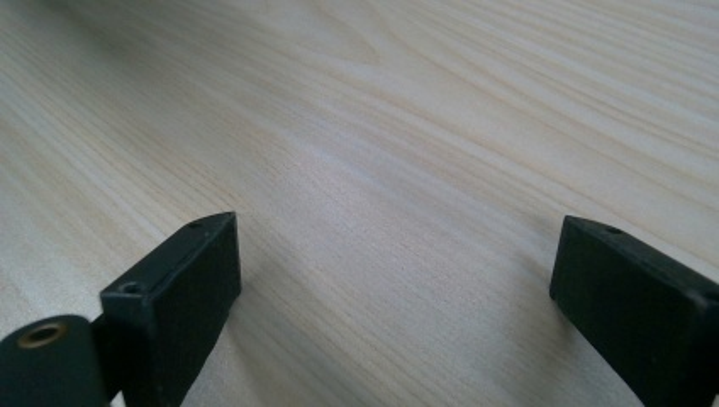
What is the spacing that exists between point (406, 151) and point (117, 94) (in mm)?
108

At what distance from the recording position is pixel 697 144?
0.409 ft

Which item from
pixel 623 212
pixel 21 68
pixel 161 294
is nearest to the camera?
pixel 161 294

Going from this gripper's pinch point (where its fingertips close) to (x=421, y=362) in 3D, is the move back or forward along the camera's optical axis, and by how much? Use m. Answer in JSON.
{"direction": "back", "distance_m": 0.020}

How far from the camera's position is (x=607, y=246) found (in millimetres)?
71

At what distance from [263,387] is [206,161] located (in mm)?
71

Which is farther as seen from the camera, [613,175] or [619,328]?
[613,175]

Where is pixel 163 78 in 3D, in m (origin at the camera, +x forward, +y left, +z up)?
(0.139, 0.074, 0.047)

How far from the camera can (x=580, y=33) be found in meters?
0.152

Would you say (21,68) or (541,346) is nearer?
(541,346)

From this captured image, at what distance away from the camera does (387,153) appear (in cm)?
12.2

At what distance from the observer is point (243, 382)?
90 millimetres

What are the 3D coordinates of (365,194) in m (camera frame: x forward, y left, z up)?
(0.115, -0.002, 0.003)

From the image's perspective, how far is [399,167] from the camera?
120mm

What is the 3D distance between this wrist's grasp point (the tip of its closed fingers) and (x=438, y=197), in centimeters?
1.8

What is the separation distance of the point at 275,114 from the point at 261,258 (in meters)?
0.053

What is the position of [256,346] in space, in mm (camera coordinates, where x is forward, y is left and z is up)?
(94, 26, -37)

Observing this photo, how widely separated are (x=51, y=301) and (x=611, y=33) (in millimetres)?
219

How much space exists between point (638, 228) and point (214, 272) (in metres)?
0.119

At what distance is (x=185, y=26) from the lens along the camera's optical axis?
0.503ft

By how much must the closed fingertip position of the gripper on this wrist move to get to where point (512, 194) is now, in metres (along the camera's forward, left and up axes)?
(0.003, -0.039, 0.009)

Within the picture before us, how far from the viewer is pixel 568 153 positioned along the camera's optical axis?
12.3 centimetres

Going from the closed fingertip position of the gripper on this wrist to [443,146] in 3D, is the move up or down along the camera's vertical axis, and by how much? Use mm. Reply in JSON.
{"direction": "up", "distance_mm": 26}

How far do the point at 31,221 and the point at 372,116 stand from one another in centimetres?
11.1

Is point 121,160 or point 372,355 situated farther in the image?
point 121,160

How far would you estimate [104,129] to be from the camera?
0.416 feet

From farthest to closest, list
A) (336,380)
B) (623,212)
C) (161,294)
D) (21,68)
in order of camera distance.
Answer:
(21,68), (623,212), (336,380), (161,294)
